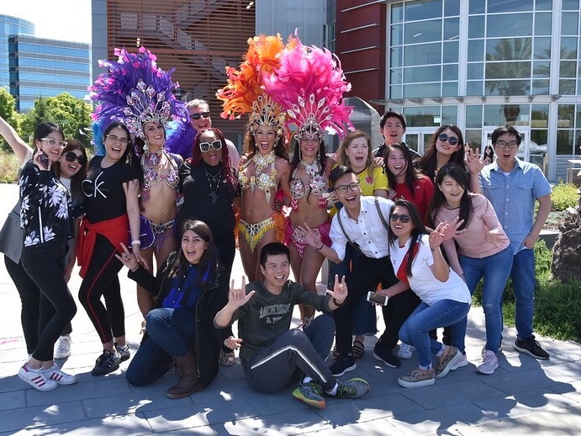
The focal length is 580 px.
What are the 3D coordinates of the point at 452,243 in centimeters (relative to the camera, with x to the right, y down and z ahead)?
(126, 20, 451)

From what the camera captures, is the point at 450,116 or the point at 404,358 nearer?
the point at 404,358

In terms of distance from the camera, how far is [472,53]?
80.6 ft

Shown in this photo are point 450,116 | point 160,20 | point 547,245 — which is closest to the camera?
point 547,245

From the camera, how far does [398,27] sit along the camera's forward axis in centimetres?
2589

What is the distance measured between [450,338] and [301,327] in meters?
1.33

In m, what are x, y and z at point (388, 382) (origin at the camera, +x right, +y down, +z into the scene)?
(0.73, 1.23, 4.32)

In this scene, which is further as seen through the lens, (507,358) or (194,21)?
(194,21)

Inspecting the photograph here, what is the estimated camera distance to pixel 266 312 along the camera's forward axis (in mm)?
4160

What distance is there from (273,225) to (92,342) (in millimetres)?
1941

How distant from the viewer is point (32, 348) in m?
4.50

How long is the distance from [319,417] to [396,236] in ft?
4.87

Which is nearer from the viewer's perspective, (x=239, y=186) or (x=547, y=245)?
(x=239, y=186)

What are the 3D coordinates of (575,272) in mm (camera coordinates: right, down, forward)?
(3128, 595, 6353)

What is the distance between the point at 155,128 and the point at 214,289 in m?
1.44

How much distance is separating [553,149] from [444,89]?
518 cm

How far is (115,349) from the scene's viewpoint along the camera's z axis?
4.62m

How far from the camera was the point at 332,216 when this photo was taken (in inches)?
200

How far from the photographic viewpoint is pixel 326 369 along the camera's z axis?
12.8 ft

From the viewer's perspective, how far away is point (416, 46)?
25532 mm

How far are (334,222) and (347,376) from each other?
1.21 metres

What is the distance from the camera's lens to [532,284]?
4811 mm

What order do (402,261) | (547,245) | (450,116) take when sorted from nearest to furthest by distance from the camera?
1. (402,261)
2. (547,245)
3. (450,116)
